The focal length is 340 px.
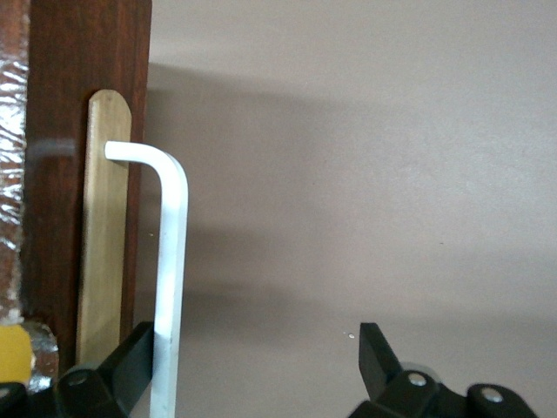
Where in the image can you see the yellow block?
(12, 357)

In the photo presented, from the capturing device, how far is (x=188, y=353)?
0.961ft

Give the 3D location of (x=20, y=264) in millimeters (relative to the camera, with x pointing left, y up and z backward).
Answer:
(84, -17, -108)

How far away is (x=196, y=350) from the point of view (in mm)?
292

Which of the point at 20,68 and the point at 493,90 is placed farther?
the point at 493,90

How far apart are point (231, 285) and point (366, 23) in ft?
0.79

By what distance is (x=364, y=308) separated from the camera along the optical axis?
0.28m

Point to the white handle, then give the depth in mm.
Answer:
(171, 252), 135 mm

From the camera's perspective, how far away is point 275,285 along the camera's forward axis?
28.4 cm

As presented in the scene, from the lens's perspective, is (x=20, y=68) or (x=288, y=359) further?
(x=288, y=359)

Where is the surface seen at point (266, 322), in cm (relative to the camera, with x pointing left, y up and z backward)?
(1.2, -9.3, -28.6)

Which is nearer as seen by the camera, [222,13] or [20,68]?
[20,68]

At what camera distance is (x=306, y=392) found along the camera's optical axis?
28.5 centimetres

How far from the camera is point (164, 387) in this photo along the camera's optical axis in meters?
0.14

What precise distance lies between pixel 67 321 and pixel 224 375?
0.19 metres

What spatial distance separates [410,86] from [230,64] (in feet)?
0.49

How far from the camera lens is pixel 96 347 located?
14.0 cm

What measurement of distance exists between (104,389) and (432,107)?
27.8 centimetres

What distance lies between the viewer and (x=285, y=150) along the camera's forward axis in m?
0.28
